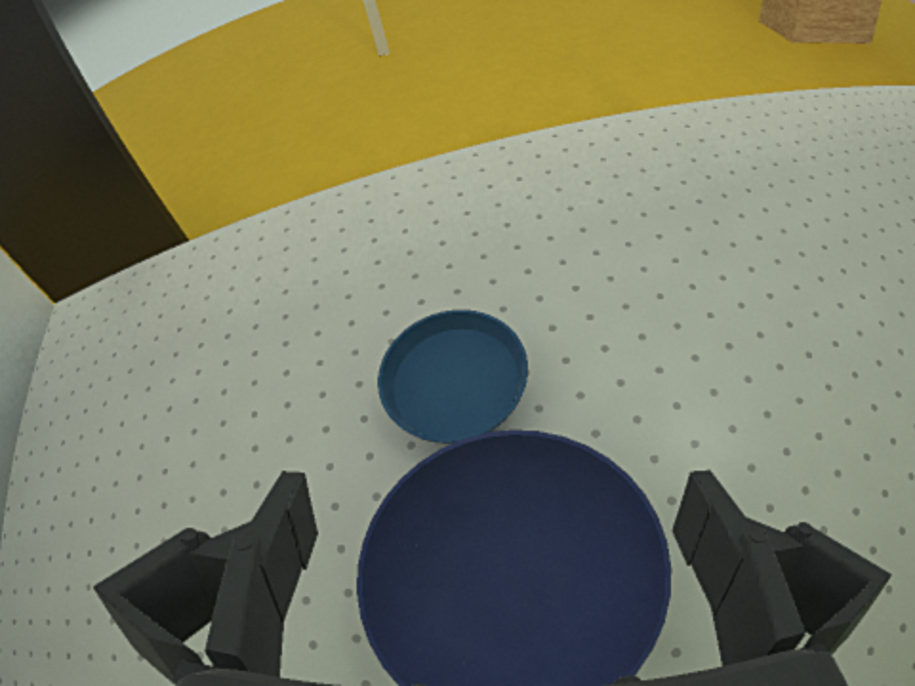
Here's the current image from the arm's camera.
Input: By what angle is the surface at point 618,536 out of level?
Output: 42°
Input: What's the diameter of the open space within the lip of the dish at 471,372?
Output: 9.9 centimeters
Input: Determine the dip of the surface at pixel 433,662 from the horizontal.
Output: 42°
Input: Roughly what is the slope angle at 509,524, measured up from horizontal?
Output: 2°
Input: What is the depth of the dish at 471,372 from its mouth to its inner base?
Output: 1.4 centimeters
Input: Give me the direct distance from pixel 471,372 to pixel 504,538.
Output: 11.9 centimeters
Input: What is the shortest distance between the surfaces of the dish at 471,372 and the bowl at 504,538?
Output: 1.9 centimeters
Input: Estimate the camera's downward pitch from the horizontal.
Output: 54°
